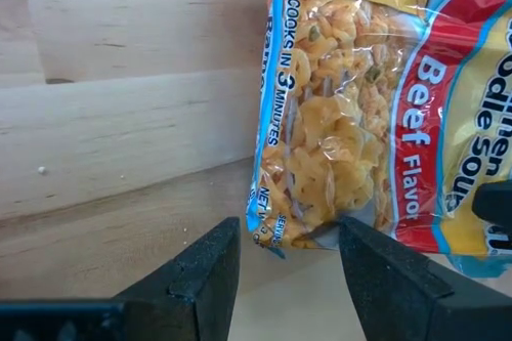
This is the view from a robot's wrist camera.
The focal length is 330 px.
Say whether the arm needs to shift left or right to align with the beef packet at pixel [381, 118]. Right!
